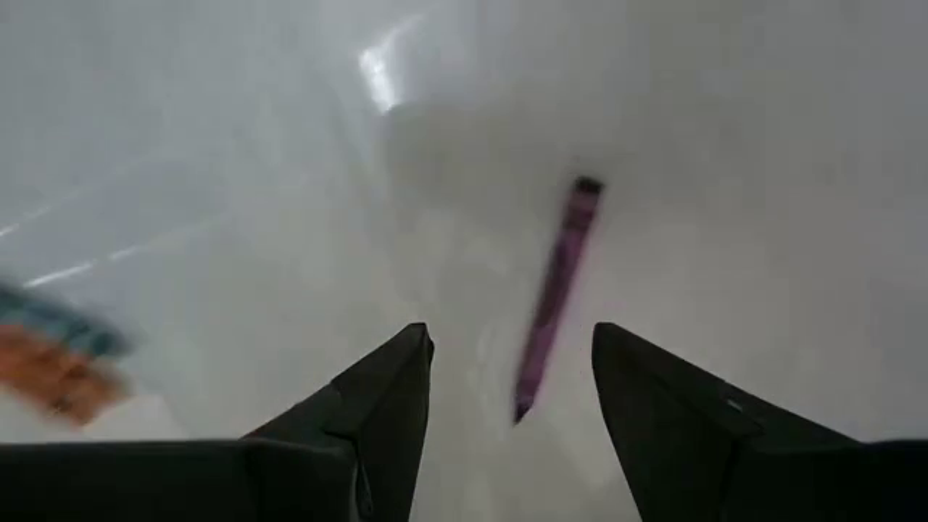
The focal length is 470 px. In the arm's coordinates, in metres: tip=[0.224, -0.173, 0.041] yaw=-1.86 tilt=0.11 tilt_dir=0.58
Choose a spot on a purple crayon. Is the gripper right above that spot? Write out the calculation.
Purple crayon: pixel (587, 187)
Spot straight below the gripper: (511, 285)
Offset right in the image ≈ 0.022 m
Offset up in the image ≈ 0.032 m
Image right, in the arm's axes = (cos(yaw), sin(yaw)) = (cos(-1.86), sin(-1.86)) = (-0.285, -0.958)
Image up, in the arm's axes = (-sin(yaw), cos(yaw)) = (0.958, -0.285)
Move = offset right × image right + offset up × image up = 0.022 × (-0.285, -0.958) + 0.032 × (0.958, -0.285) = (0.024, -0.030) m
Goal = tip + move = (0.224, -0.173) + (0.024, -0.030) = (0.248, -0.203) m
Distance to move = √(0.024² + (-0.030)²) = 0.038 m
Lined up (within 0.02 m)? 0.038 ≥ 0.02, so no
